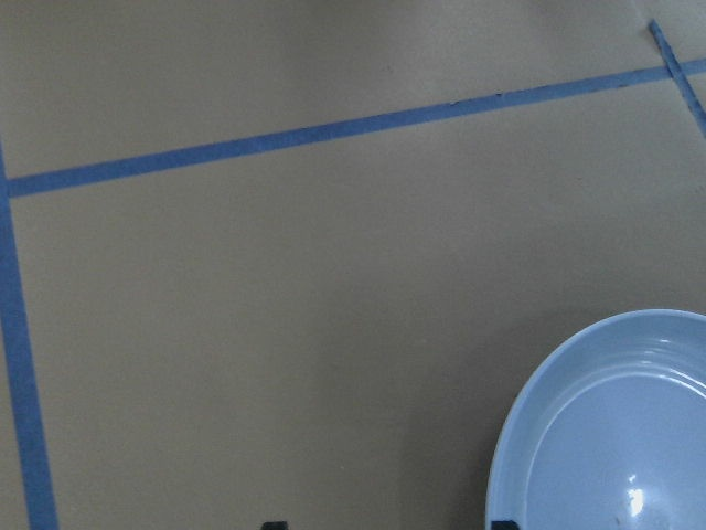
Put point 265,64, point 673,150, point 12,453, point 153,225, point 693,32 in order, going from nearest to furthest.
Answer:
point 12,453 < point 153,225 < point 265,64 < point 673,150 < point 693,32

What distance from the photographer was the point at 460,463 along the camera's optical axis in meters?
0.235

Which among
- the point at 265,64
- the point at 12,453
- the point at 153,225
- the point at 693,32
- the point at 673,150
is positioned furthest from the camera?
the point at 693,32

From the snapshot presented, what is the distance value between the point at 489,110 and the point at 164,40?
7.18 inches

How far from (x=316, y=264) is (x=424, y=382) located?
77 millimetres

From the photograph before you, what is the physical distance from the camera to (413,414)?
0.781 feet

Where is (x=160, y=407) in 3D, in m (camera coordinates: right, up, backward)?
(-0.082, -0.059, -0.218)

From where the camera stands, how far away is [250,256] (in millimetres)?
245

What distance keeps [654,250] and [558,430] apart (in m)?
0.124

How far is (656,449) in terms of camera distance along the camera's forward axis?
25.0 centimetres

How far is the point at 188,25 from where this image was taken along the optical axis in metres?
0.275

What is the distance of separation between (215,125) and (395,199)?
0.326ft

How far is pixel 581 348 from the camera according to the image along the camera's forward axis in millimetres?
241

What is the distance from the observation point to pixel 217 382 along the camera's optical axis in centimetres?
22.5

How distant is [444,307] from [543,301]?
0.055 m

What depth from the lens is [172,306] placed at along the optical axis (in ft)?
0.759

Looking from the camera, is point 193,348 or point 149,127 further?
point 149,127

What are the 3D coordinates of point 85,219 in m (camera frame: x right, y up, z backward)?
(-0.123, 0.022, -0.235)

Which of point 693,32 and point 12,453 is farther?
point 693,32

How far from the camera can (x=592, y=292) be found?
0.276 metres

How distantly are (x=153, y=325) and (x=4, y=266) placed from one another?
0.069 m

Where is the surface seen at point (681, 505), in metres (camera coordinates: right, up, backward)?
(0.158, -0.114, -0.245)

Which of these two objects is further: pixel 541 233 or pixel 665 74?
pixel 665 74
